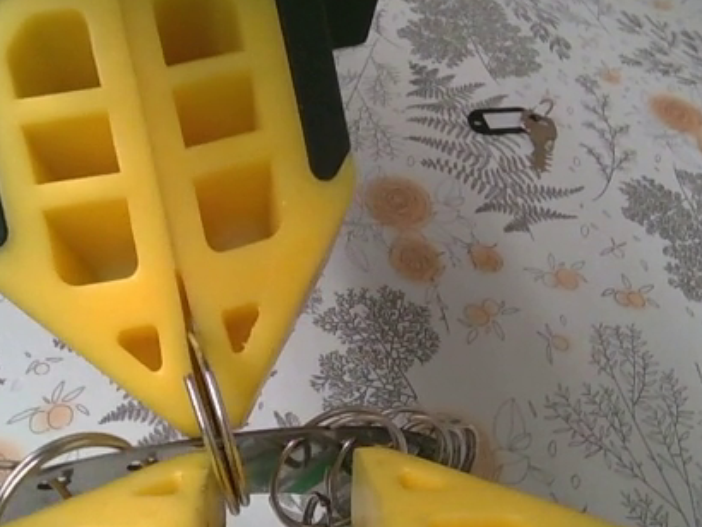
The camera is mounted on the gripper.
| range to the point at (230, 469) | 88 mm |
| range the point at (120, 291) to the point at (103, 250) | 12 mm |
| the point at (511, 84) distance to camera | 475 mm |
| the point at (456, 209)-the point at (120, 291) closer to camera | the point at (120, 291) |
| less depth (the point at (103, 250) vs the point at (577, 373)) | the point at (103, 250) |
